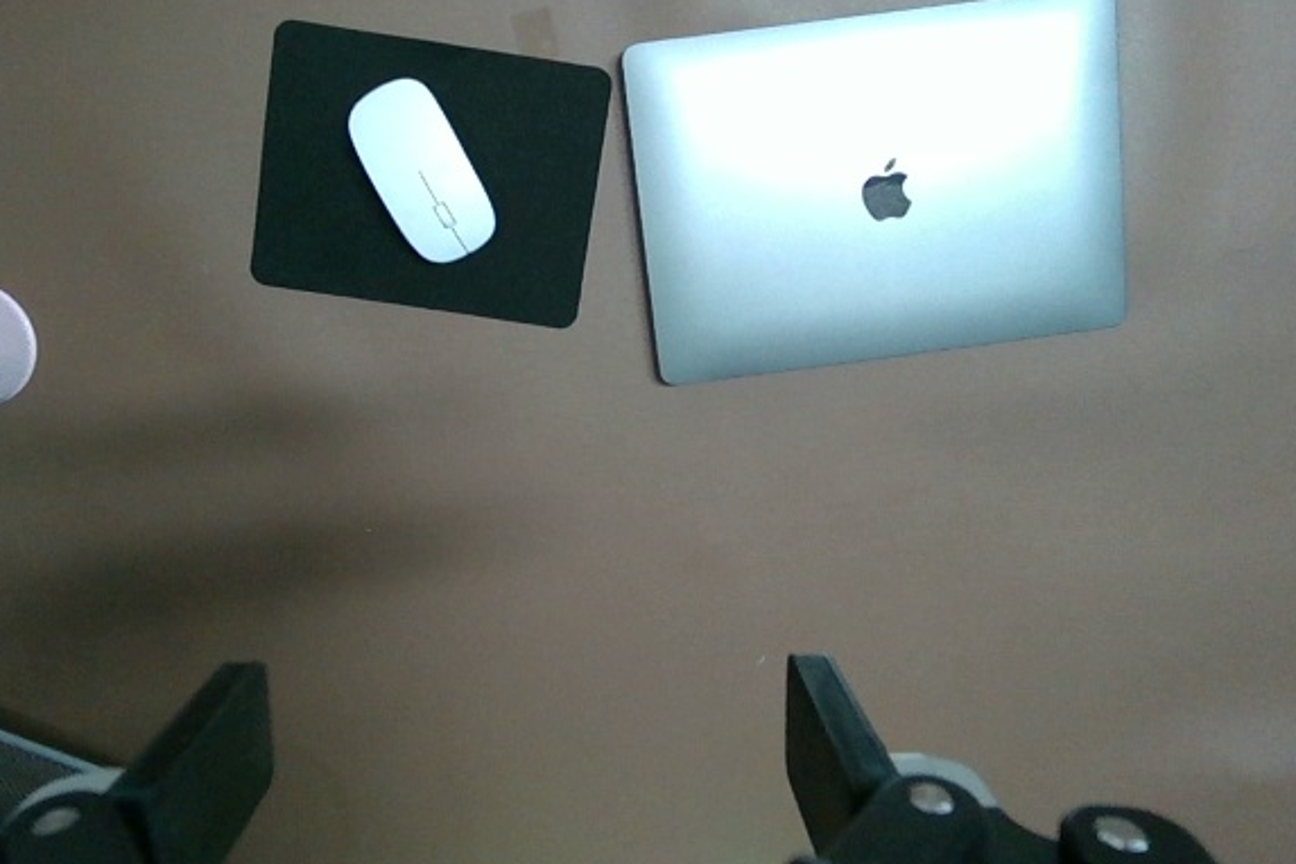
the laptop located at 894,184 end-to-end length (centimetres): 30.0
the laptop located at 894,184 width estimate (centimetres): 20.9
